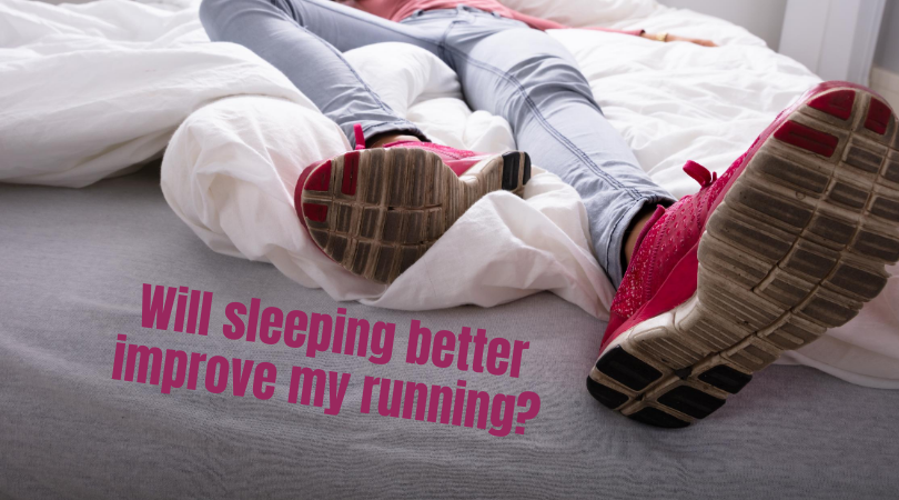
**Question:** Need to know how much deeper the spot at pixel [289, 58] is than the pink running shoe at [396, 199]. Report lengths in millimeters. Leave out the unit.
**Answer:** 331

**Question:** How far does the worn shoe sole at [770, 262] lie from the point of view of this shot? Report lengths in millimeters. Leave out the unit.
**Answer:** 585

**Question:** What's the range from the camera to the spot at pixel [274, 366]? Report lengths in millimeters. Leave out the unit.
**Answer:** 718

